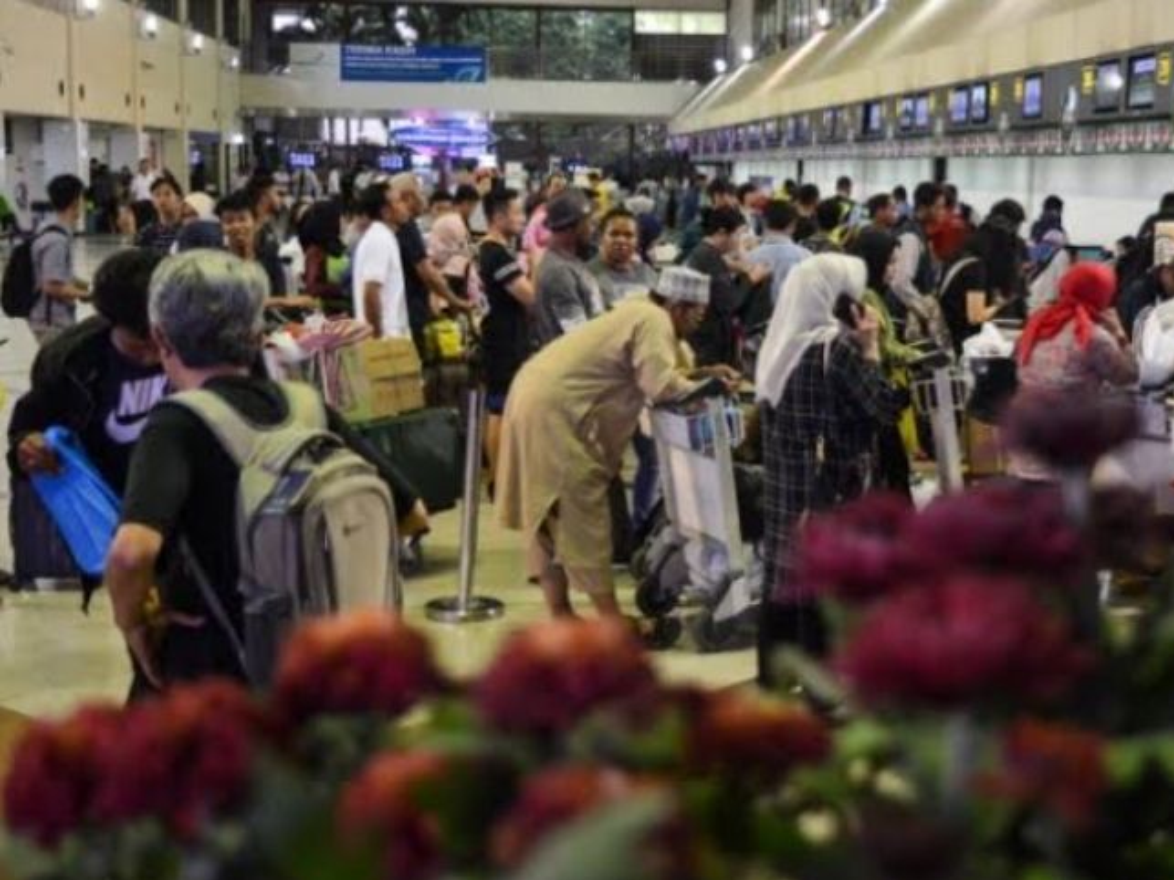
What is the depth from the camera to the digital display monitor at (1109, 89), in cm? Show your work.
Edge pixels: (1111, 60), (1107, 111)
True span parallel to the image plane ~ 34.5 cm
Span in the image = sqrt((1111 - 1107)**2 + (111 - 60)**2) = 51 px
Focal length ~ 1910 px
Depth = focal length * true span / span in the image = 1910 * 34.5 / 51 = 1292.1 cm
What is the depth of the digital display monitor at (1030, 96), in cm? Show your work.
Edge pixels: (1031, 74), (1031, 119)
True span parallel to the image plane ~ 34.0 cm
Span in the image = 119 - 74 = 45 px
Depth = focal length * true span / span in the image = 1910 * 34.0 / 45 = 1443.1 cm
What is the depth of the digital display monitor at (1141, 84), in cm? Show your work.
Edge pixels: (1142, 55), (1140, 109)
True span parallel to the image plane ~ 34.2 cm
Span in the image = sqrt((1142 - 1140)**2 + (109 - 55)**2) = 54 px
Depth = focal length * true span / span in the image = 1910 * 34.2 / 54 = 1209.7 cm
